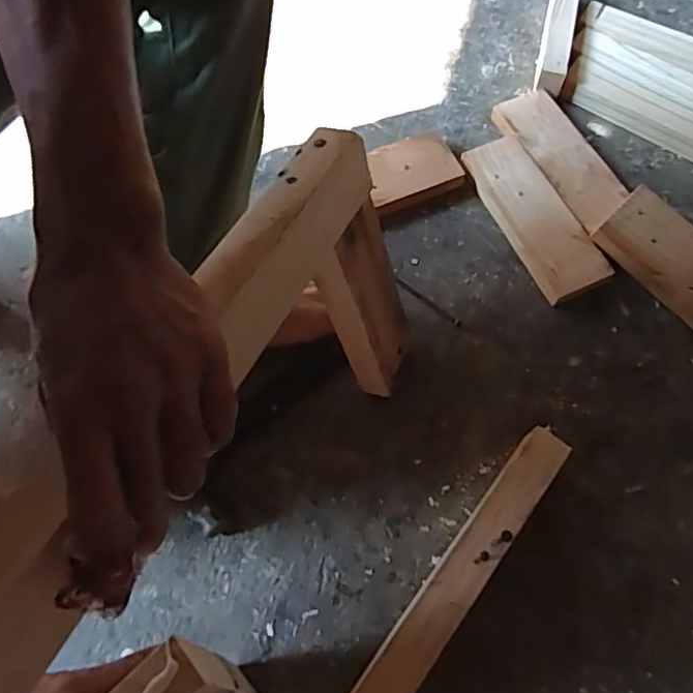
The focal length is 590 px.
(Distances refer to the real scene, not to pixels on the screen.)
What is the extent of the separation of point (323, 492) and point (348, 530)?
0.125 ft

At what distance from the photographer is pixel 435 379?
1.875ft

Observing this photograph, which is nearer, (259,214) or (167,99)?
(259,214)

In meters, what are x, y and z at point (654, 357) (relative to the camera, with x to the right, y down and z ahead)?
(0.309, 0.010, 0.573)

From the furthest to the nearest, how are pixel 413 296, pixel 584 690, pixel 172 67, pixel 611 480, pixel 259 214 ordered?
1. pixel 413 296
2. pixel 611 480
3. pixel 584 690
4. pixel 172 67
5. pixel 259 214

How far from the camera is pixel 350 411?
562 millimetres

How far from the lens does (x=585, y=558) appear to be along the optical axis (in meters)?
0.52

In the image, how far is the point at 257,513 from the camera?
539 millimetres

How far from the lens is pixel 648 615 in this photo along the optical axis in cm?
49.8

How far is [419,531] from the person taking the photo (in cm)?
52.9

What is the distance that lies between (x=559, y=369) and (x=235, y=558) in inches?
13.47

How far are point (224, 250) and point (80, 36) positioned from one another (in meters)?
0.13

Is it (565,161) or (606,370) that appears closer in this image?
(606,370)

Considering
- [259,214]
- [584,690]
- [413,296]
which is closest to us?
[259,214]

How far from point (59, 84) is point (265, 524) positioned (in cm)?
38.6

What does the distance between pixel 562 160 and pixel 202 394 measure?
1.722 feet

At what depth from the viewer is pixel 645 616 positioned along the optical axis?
49.8 cm

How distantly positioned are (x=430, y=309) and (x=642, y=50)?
17.89 inches

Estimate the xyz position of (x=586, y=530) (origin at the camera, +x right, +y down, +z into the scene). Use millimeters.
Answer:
(212, 159, 522)

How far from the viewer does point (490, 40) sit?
0.74 metres

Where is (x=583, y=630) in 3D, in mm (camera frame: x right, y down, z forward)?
(196, 230, 497)

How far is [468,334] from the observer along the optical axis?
588 mm

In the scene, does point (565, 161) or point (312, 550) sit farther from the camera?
point (565, 161)
